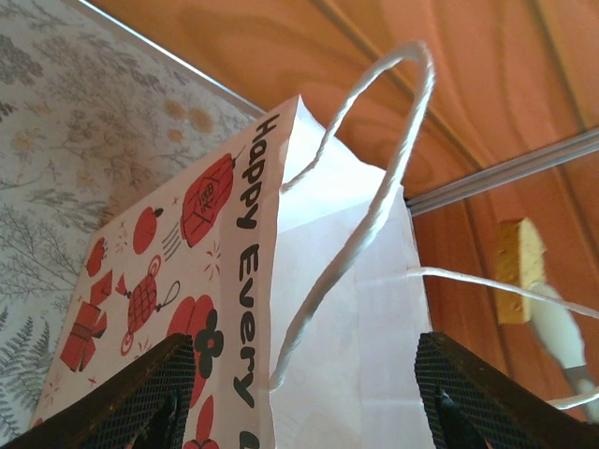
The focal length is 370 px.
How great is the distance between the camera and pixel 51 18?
1.268 feet

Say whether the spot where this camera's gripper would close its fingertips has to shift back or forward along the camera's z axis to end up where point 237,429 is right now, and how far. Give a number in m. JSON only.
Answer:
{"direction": "forward", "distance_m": 0.034}

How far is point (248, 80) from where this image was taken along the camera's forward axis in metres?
0.583

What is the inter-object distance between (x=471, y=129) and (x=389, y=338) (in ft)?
2.046

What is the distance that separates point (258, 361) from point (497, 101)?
0.696m

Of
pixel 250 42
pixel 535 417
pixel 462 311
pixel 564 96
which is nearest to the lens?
pixel 535 417

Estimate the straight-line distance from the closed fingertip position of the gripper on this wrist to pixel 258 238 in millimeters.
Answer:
68

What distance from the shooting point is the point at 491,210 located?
84.4 centimetres

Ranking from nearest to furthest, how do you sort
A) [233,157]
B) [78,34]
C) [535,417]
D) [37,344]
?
[535,417] → [233,157] → [37,344] → [78,34]

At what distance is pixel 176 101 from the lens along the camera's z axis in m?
0.477

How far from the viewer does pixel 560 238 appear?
73.4 centimetres

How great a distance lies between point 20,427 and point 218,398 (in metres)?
0.230

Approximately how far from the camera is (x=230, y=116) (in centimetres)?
54.5

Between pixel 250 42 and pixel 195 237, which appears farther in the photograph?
pixel 250 42

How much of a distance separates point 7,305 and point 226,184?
226 mm

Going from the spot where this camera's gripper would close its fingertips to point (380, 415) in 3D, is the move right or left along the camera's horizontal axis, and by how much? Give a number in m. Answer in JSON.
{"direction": "right", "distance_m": 0.047}

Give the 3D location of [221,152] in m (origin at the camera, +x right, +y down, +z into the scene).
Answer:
(-0.047, -0.043, 0.217)

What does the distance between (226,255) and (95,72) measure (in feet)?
1.161

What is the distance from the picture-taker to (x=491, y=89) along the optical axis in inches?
24.64

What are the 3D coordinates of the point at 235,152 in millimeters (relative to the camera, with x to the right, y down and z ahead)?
(-36, -40, 204)

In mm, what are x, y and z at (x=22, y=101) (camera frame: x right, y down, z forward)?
(-261, -115, 339)

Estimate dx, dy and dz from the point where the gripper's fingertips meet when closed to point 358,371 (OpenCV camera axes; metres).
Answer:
(0.037, 0.064, 0.141)

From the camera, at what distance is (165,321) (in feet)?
0.655

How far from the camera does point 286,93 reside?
61.4 cm

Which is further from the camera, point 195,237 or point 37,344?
point 37,344

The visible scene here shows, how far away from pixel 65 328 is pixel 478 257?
808 millimetres

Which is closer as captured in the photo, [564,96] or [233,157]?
[233,157]
